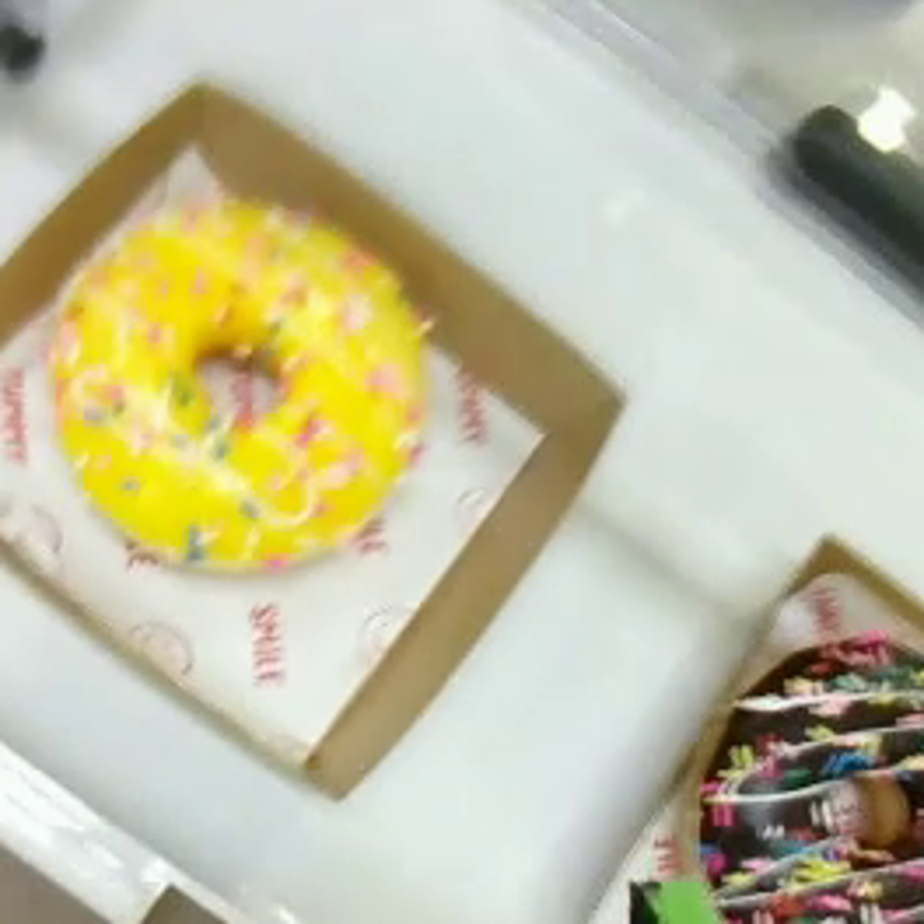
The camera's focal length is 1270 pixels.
<question>If the yellow donut slid sideways at a constant speed, which way, left or right, would get it out of the photo later?</question>
<answer>right</answer>
<question>Would a gripper starting at the left edge of the image have more or less risk of hitting the yellow donut than one at the right edge?</question>
<answer>more</answer>
